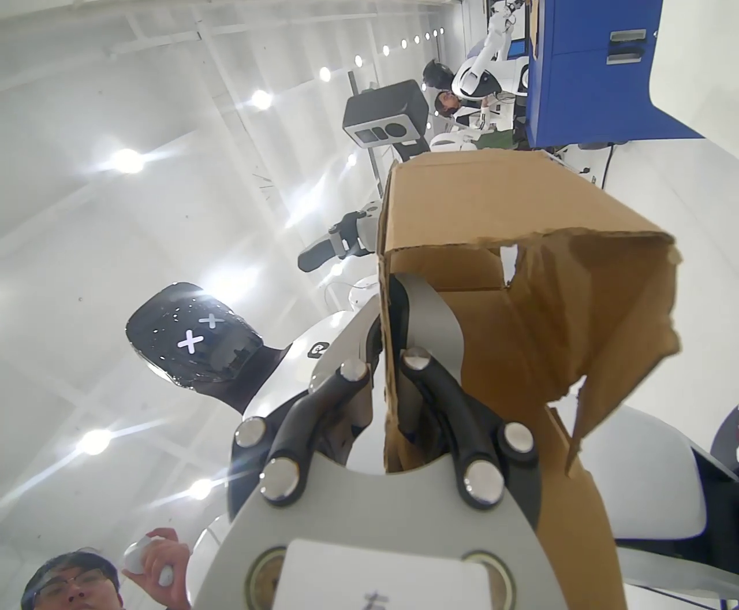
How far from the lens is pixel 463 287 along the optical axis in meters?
0.207

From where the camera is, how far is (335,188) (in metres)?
5.088

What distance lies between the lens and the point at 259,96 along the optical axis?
386.0 cm

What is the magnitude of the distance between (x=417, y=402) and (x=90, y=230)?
12.991 feet

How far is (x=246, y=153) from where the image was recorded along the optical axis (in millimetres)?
3785

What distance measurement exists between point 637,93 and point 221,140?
4175 mm

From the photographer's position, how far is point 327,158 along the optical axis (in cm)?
489.3

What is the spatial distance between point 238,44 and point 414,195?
17.185 feet

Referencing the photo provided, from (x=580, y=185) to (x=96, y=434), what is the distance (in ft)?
14.122

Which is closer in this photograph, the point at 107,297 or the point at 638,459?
the point at 638,459

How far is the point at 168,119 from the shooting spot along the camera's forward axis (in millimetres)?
3033

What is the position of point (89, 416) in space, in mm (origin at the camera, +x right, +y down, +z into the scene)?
(-3058, 1295, 2624)

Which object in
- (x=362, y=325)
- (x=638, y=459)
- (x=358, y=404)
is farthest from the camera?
(x=638, y=459)

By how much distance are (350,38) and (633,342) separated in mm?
7137

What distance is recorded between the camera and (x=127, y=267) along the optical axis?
2853 millimetres

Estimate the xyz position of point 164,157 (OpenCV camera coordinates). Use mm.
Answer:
(-2513, -1596, 3045)

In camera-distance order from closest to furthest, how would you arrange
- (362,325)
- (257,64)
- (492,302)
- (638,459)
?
(362,325) < (492,302) < (638,459) < (257,64)

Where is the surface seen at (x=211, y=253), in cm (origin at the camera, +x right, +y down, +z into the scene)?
(-216.3, -51.9, 349.9)

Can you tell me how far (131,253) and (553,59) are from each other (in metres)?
3.893

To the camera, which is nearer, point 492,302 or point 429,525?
point 429,525

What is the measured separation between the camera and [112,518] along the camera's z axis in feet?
8.875

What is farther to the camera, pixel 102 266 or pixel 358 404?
pixel 102 266

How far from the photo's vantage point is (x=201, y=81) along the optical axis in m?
3.257
